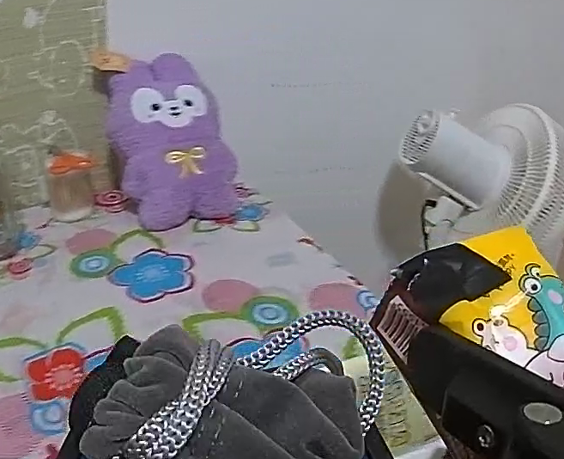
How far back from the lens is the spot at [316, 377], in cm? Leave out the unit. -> 10.7
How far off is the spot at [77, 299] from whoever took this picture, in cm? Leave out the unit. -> 46.3
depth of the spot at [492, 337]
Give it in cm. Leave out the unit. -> 11.7
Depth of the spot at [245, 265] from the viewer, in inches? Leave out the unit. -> 20.7
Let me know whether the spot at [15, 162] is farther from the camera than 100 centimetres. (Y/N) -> N
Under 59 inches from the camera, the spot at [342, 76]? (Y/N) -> Y
